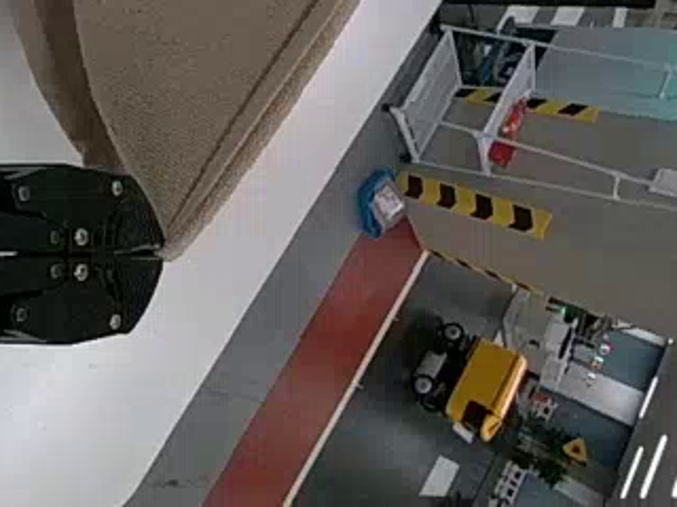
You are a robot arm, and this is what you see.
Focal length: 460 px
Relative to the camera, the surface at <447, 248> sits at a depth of 2.85 m.
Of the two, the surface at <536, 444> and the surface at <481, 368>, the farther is the surface at <536, 444>.
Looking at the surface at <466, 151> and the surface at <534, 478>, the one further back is the surface at <534, 478>.
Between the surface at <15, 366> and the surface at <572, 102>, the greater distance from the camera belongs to the surface at <572, 102>.
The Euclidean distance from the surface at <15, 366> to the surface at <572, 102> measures 2.57 m.
